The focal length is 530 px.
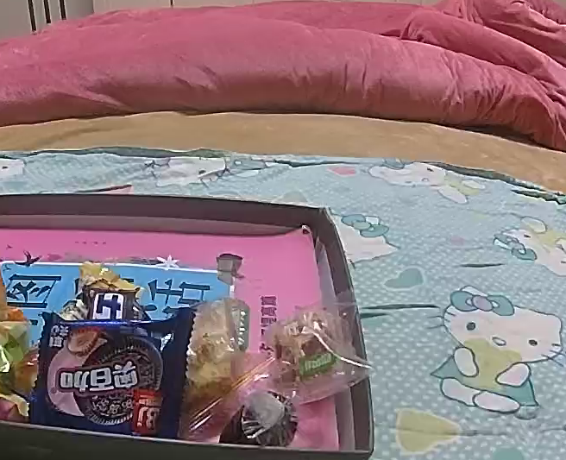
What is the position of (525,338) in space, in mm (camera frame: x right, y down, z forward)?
(166, 61, 327)

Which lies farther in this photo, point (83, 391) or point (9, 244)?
point (9, 244)

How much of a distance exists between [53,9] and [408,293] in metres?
3.394

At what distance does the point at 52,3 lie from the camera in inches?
117.96

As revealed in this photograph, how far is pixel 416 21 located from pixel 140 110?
0.709 m

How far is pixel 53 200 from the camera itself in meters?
0.386

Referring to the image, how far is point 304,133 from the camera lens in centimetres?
64.5

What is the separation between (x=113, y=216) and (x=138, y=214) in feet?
0.065

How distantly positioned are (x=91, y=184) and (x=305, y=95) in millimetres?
361

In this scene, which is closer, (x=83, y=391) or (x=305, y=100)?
(x=83, y=391)

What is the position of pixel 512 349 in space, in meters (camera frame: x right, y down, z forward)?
(0.152, 0.066, 0.317)

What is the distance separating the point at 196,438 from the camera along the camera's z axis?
8.63 inches

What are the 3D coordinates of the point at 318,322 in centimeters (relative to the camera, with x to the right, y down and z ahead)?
(1.9, 4.6, 26.8)

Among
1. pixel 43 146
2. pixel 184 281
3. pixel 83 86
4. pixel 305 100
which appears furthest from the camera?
pixel 305 100

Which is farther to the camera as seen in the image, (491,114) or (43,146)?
(491,114)

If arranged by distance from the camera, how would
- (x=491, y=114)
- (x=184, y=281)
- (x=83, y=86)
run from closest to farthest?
(x=184, y=281), (x=83, y=86), (x=491, y=114)

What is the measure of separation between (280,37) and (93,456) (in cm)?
69.7

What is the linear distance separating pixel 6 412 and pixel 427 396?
22.5 centimetres

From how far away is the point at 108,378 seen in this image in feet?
0.688

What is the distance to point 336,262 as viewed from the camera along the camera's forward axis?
0.350 m

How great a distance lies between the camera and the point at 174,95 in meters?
0.687

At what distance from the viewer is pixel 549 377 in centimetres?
29.8

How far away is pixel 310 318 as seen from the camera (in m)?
0.269
